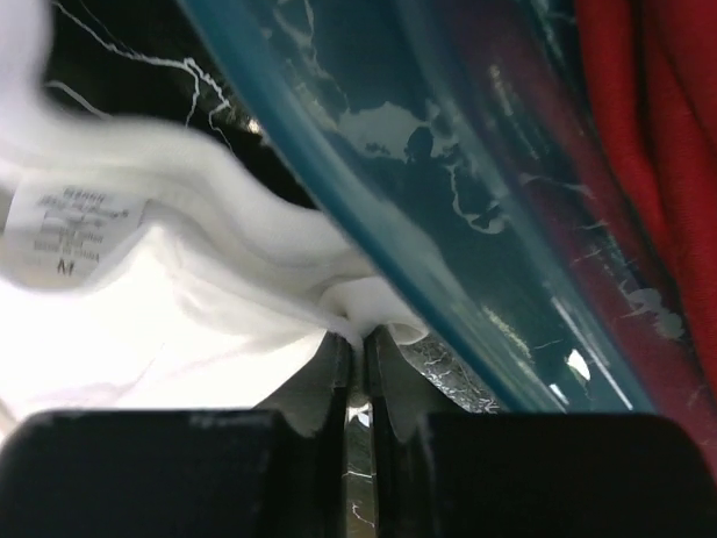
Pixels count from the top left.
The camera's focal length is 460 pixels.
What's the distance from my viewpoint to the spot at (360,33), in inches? 3.9 in.
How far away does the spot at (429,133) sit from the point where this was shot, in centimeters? 11.1 cm.
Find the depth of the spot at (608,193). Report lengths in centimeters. 11.8 cm.
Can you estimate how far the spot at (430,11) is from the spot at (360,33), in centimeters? 1.5 cm.
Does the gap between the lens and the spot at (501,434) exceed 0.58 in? Yes.
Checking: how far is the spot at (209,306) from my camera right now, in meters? 0.144 m.
